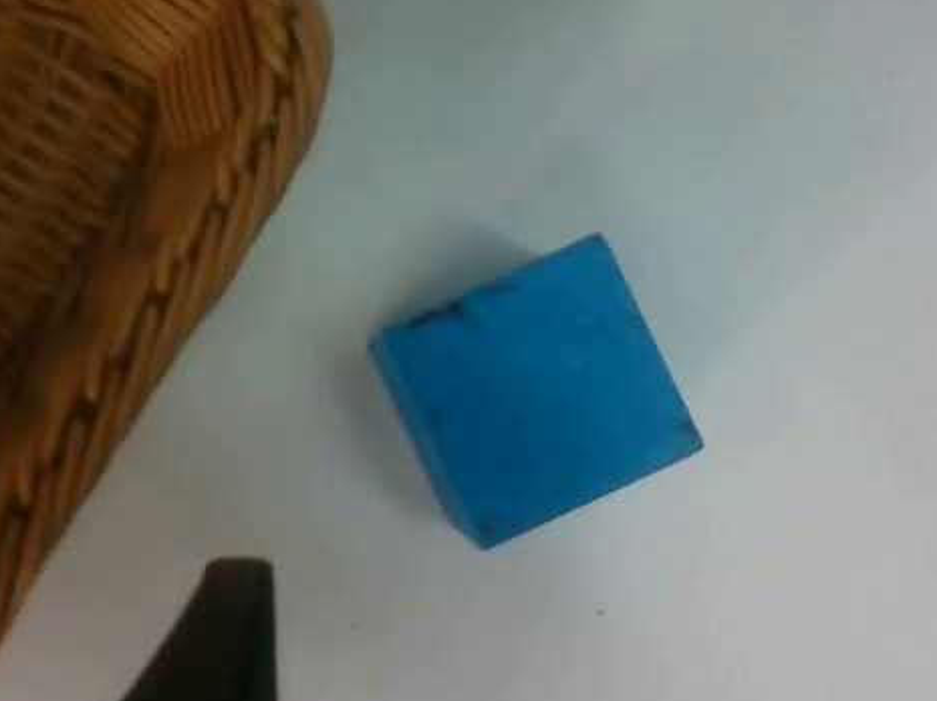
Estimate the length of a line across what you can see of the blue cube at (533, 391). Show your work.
Physical size ≈ 4.8 cm
Endpoints: (484, 285), (586, 505)
Apparent size = √((586 - 484)² + (505 - 285)²) = 242 px
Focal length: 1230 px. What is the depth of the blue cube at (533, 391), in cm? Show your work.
Depth = focal length · physical size / apparent size = 1230 · 4.8 / 242 = 24.4 cm
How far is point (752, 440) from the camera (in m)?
0.298
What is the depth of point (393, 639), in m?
0.292
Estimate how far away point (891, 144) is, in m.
0.304
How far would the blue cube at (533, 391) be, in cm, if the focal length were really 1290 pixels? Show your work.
Depth = focal length · physical size / apparent size = 1290 · 4.8 / 242 = 25.6 cm
